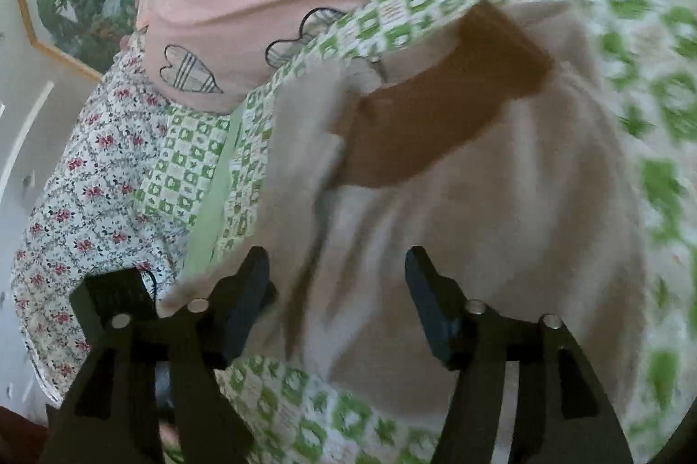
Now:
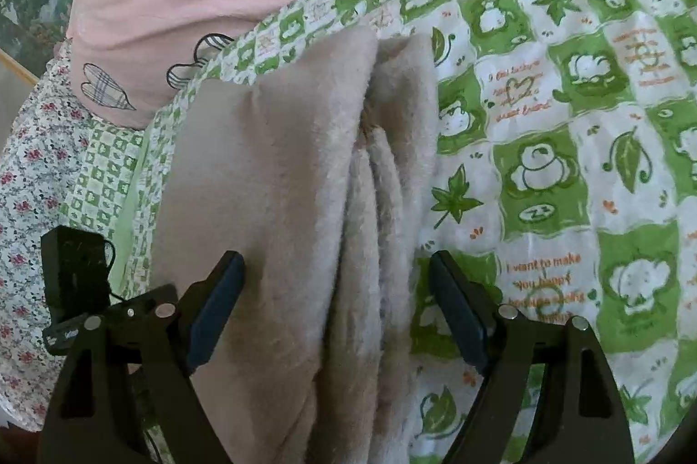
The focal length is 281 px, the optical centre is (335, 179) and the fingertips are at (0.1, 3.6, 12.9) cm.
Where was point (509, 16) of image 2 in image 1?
out of view
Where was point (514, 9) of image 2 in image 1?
out of view
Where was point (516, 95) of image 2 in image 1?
[652, 48]
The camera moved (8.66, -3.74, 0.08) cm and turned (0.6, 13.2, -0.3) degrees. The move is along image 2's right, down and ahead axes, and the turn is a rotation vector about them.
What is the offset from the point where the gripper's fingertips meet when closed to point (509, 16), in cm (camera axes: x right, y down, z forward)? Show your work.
Same point in image 1: out of view, so can't triangulate
Estimated depth ~ 11.5 cm
Right of the camera ~ 9.8 cm
Down from the camera ~ -9.2 cm
Offset = (right, down, depth) - fingertips = (9.8, -9.2, 11.5) - (0.1, 3.6, 12.9) = (9.7, -12.8, -1.4) cm
Would closing now pinch that exact spot? no
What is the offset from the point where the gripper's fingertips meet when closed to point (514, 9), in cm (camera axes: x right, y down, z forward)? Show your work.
Same point in image 1: out of view, so can't triangulate
Estimated depth ~ 11.3 cm
Right of the camera ~ 10.1 cm
Down from the camera ~ -9.6 cm
Offset = (right, down, depth) - fingertips = (10.1, -9.6, 11.3) - (0.1, 3.6, 12.9) = (10.0, -13.2, -1.6) cm
Would closing now pinch that exact spot? no
